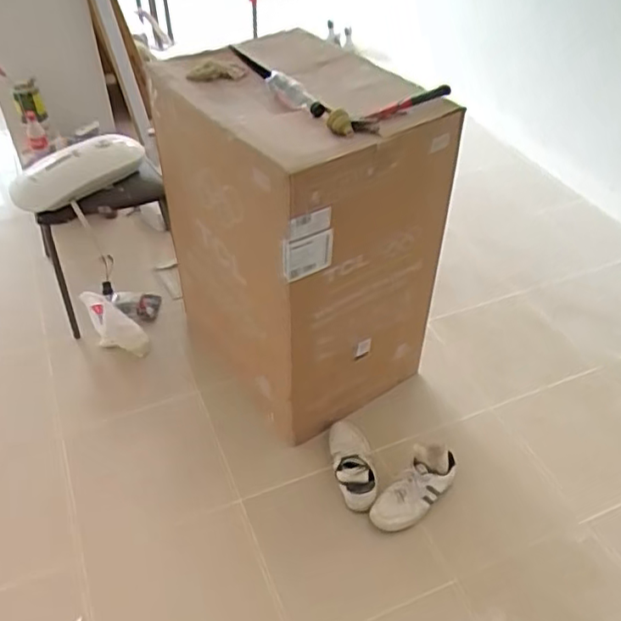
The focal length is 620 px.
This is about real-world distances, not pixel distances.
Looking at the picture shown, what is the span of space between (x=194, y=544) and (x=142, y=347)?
74.5cm

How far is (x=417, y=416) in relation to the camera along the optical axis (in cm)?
191.3

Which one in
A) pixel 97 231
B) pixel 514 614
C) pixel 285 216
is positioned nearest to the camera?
pixel 285 216

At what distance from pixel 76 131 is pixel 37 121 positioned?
0.14 meters

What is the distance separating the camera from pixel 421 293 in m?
1.78

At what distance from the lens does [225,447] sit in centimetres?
184.3

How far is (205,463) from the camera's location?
1828 millimetres

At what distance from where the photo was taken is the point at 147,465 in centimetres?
185.8

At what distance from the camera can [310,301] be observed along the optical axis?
1480mm

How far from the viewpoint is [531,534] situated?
66.40 inches

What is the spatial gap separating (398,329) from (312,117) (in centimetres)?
67.3

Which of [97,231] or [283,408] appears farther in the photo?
[97,231]

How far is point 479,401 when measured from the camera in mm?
2003

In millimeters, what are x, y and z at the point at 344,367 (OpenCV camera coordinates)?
(97, 162, 1765)

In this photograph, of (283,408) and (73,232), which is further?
(73,232)

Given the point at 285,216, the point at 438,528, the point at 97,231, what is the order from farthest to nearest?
the point at 97,231 > the point at 438,528 > the point at 285,216

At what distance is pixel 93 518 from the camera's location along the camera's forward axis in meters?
1.73

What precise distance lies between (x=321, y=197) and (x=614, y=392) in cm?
132.4

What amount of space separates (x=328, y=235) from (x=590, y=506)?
109.7cm

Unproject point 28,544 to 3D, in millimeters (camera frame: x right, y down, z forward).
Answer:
(-756, 626, 1673)

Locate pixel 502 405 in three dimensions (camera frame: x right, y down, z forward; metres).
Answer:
(0.617, 0.306, 2.004)

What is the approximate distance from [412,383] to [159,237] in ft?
4.00

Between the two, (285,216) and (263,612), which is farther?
(263,612)
